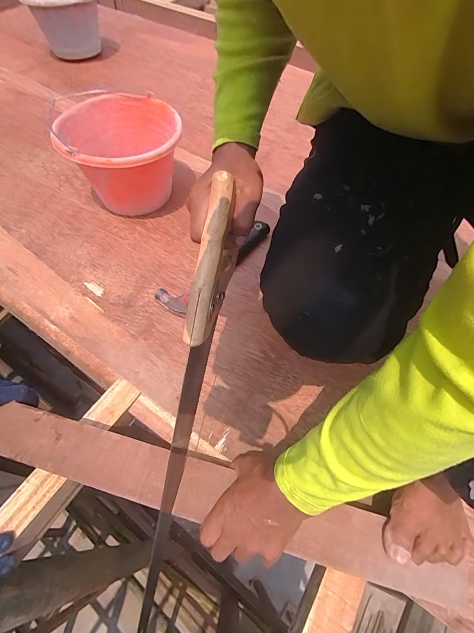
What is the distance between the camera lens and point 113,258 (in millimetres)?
656

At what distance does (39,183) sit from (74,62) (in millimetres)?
689

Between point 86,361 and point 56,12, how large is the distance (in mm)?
1319

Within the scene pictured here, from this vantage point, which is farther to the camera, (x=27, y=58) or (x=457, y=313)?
(x=27, y=58)

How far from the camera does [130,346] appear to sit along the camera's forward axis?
546 millimetres

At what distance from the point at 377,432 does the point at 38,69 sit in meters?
1.564

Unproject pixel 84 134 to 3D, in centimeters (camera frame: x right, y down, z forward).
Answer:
(-33.0, -39.3, 68.2)

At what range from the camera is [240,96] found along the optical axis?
0.342 meters

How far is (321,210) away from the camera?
1.017ft

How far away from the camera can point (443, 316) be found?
0.634ft

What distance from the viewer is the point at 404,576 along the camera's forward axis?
1.141ft

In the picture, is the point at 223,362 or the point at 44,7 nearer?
the point at 223,362

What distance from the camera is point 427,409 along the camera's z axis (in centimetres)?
20.7

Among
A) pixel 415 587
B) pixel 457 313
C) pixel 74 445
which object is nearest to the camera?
pixel 457 313

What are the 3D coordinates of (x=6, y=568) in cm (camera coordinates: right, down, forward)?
(-28.7, 31.3, 39.1)

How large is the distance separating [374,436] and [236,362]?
30.9 centimetres

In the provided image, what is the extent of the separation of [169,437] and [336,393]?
10.68 inches

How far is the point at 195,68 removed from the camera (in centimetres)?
115.9

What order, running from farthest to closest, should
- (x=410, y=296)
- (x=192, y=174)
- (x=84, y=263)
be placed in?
(x=192, y=174) > (x=84, y=263) > (x=410, y=296)

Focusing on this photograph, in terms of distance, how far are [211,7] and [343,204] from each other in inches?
85.07

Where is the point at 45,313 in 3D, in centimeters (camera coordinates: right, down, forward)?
(-35.5, -0.6, 58.3)

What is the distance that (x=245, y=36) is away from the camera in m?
0.332

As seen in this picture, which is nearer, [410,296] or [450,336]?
[450,336]
